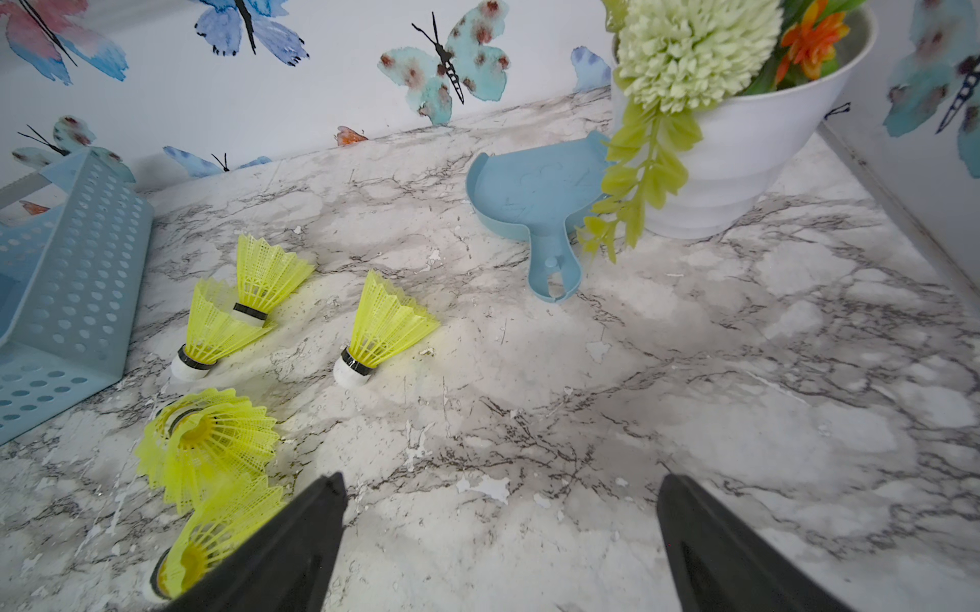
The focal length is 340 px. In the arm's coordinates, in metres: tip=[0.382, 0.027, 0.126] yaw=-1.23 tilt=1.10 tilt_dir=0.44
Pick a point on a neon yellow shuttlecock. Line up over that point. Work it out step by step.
Neon yellow shuttlecock: at (209, 440)
Spot straight below the gripper: (535, 535)
Offset right in the image ≈ -0.215 m
Offset up in the image ≈ 0.051 m
Image right, in the arm's axes = (cos(yaw), sin(yaw)) = (cos(-1.23), sin(-1.23)) = (0.334, -0.942)
Image up, in the arm's axes = (-sin(yaw), cos(yaw)) = (0.942, 0.334)
Move = offset right × image right + offset up × image up = -0.215 × (0.334, -0.942) + 0.051 × (0.942, 0.334) = (-0.024, 0.220) m
Goal = tip + move = (0.382, 0.027) + (-0.024, 0.220) = (0.358, 0.247) m
Length of the move = √((-0.024)² + 0.220²) = 0.221 m
Lined up to begin with (within 0.02 m)? 0.221 ≥ 0.02, so no
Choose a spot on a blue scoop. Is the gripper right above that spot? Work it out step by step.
Blue scoop: at (536, 189)
Spot straight below the gripper: (535, 535)
Offset right in the image ≈ 0.020 m
Offset up in the image ≈ 0.260 m
Image right, in the arm's axes = (cos(yaw), sin(yaw)) = (cos(-1.23), sin(-1.23)) = (0.334, -0.942)
Image up, in the arm's axes = (-sin(yaw), cos(yaw)) = (0.942, 0.334)
Move = offset right × image right + offset up × image up = 0.020 × (0.334, -0.942) + 0.260 × (0.942, 0.334) = (0.252, 0.068) m
Goal = tip + move = (0.382, 0.027) + (0.252, 0.068) = (0.634, 0.095) m
Length of the move = √(0.252² + 0.068²) = 0.261 m
Lined up (within 0.02 m)? 0.261 ≥ 0.02, so no
